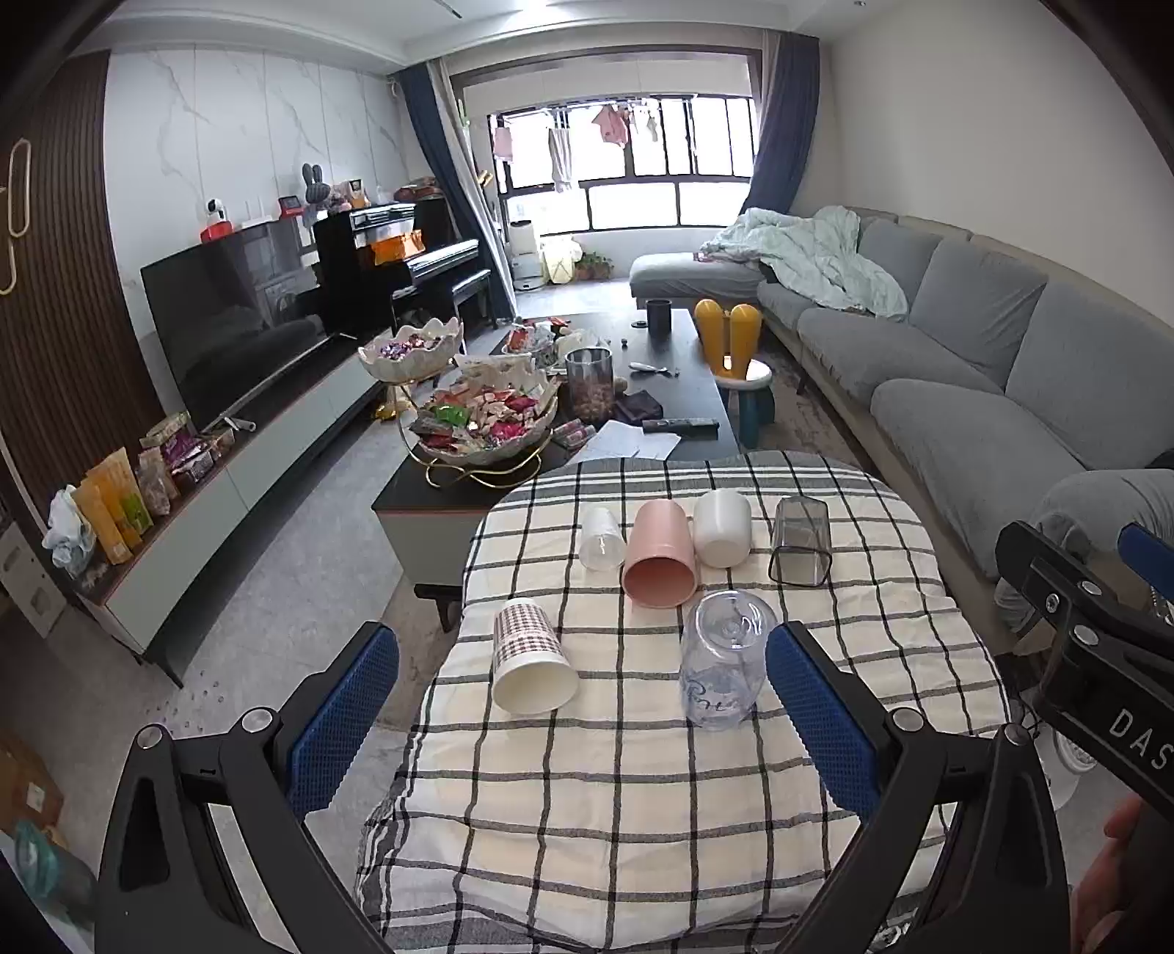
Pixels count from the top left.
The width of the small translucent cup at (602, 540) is 0.046 m.
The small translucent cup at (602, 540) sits 0.475 m from the camera.
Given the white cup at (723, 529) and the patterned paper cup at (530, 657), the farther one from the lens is the white cup.
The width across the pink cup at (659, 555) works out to 0.065 m.
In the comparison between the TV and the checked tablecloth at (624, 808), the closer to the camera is the checked tablecloth.
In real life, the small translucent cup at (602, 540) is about 0.076 m long.
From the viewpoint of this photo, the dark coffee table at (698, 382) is 1.079 m away.
